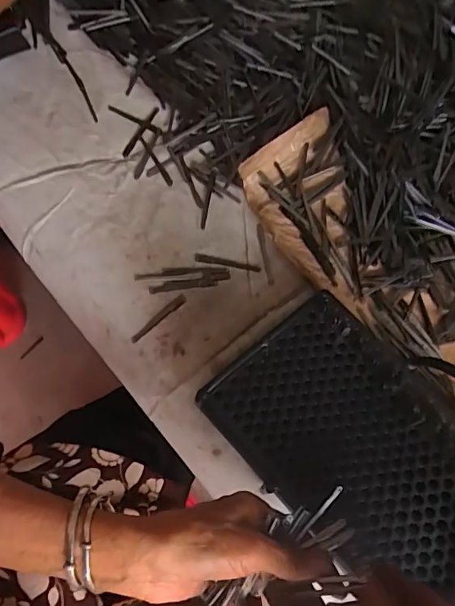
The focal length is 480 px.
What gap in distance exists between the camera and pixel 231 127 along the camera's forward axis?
0.562 m

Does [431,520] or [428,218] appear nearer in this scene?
[431,520]

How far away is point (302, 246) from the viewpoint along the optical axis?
50.3 cm

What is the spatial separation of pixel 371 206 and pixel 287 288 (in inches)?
4.61

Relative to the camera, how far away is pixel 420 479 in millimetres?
356

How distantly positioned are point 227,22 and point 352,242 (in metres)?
0.292

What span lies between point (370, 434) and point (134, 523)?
19.4 cm

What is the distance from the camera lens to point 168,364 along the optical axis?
462 millimetres

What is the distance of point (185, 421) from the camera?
441mm

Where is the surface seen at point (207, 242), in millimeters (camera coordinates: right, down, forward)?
(-22, -59, 512)

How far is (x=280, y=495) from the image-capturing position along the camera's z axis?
35.2 cm

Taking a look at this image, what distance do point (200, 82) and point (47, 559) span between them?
50.7 cm

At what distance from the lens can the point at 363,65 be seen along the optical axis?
1.909 ft

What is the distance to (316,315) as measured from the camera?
412 mm

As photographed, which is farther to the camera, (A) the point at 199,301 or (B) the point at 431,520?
(A) the point at 199,301

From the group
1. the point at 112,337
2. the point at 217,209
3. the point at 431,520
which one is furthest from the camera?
the point at 217,209

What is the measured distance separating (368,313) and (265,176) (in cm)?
18.1

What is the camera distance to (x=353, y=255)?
1.632ft

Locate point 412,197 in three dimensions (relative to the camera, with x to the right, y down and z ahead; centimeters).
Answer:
(18.5, -10.2, 51.0)

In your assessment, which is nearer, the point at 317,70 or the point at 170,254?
the point at 170,254

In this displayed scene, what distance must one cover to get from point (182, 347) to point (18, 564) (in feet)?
0.776

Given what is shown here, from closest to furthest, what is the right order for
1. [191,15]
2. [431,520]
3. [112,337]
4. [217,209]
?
1. [431,520]
2. [112,337]
3. [217,209]
4. [191,15]

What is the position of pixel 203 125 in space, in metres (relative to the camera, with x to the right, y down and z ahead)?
(-0.027, -0.190, 0.559)
